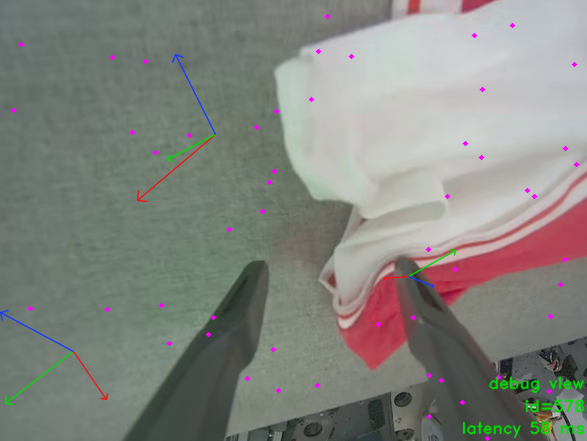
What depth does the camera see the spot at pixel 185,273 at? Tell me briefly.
13.3 cm.
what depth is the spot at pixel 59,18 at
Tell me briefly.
About 9.3 cm from the camera.
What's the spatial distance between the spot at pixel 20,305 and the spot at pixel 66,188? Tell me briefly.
Around 5.4 cm.
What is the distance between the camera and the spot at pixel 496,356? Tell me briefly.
That's 19.0 cm.
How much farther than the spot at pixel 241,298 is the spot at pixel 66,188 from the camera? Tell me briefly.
Roughly 2.6 cm.
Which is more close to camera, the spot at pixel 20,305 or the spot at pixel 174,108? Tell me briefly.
The spot at pixel 174,108 is nearer.
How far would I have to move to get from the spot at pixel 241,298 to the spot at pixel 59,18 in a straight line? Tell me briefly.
Around 9.3 cm.
